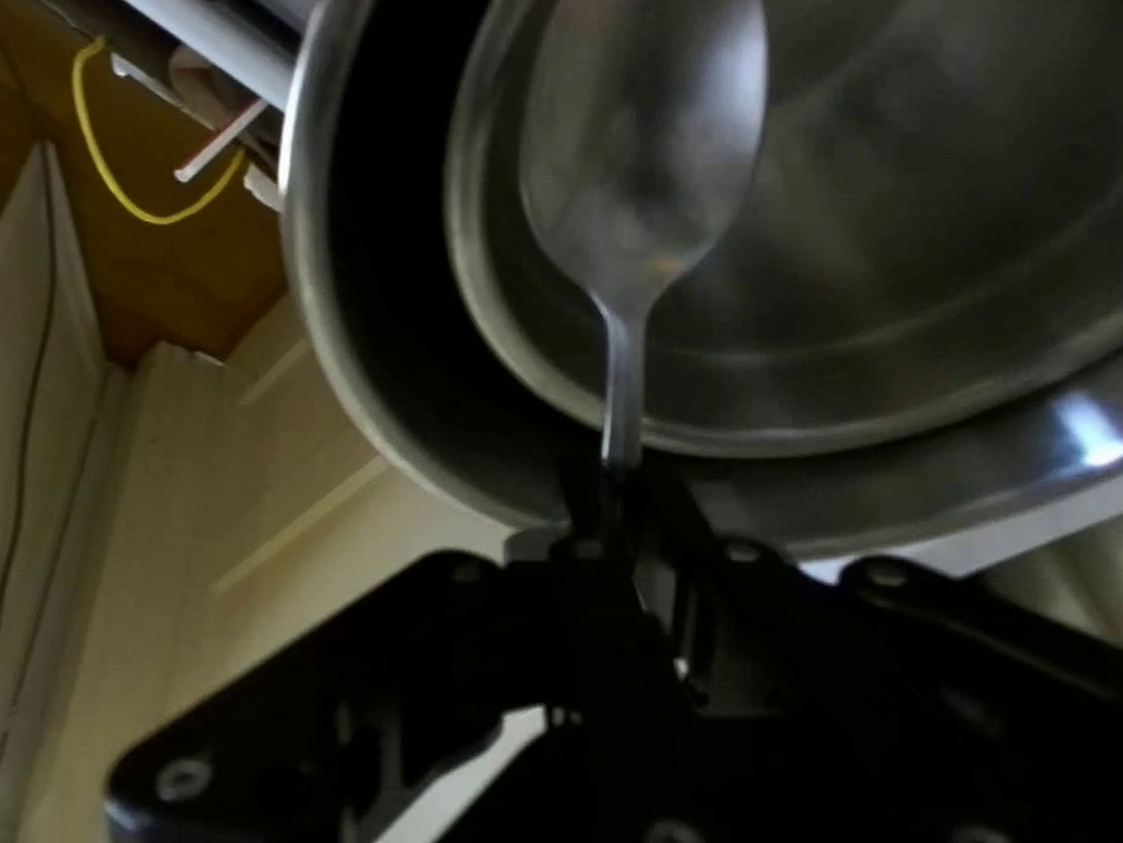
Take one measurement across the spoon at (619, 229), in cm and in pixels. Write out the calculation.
Actual span ≈ 3.6 cm
Edge pixels: (528, 221), (720, 238)
Span in the image = √((720 - 528)² + (238 - 221)²) = 193 px
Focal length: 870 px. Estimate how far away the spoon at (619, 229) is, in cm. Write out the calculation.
Depth = focal length · actual span / span in the image = 870 · 3.6 / 193 = 16.2 cm
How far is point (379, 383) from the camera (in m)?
0.180
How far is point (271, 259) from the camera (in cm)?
151.0
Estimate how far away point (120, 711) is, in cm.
113.3
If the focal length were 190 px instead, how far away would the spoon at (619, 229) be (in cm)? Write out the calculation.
Depth = focal length · actual span / span in the image = 190 · 3.6 / 193 = 3.5 cm
